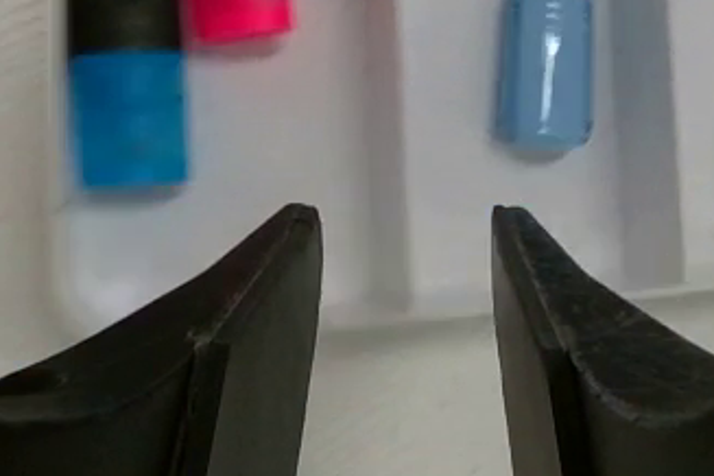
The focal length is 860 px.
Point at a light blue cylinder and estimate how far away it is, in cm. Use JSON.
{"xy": [551, 9], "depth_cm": 24.8}
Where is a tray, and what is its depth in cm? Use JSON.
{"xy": [389, 304], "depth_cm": 23.7}
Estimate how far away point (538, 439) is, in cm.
8.0
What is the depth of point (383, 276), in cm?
23.6
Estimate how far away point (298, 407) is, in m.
0.124
